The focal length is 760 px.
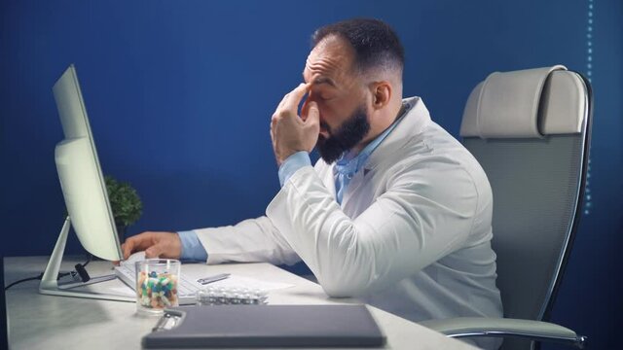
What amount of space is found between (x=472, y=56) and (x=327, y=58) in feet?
2.96

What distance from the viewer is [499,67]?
8.55ft

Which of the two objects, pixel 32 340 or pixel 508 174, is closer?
pixel 32 340

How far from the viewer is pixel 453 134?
2.57m

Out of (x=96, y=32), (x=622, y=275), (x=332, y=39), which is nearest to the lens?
(x=332, y=39)

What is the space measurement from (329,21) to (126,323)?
4.82ft

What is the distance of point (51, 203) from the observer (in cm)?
221

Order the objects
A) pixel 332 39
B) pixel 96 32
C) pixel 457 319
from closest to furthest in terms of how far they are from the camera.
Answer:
pixel 457 319, pixel 332 39, pixel 96 32

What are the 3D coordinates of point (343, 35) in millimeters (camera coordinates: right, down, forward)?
(78, -345, 1875)

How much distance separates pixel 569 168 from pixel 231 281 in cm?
81

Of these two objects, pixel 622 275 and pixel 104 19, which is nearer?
pixel 104 19

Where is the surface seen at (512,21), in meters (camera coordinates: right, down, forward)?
(0.69, -0.53, 2.61)

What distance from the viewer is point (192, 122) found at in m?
2.32

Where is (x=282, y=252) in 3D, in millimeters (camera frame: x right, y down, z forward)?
(-77, 209, 2051)

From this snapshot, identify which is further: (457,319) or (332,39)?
(332,39)

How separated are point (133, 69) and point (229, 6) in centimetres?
35

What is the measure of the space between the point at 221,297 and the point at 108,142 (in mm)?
1078

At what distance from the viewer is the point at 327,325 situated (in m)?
1.08

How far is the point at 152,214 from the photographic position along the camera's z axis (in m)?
2.30

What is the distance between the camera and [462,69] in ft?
8.46

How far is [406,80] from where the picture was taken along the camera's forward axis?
2.54 m

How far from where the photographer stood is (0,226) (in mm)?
2174

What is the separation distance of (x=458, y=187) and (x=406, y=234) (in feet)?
0.67
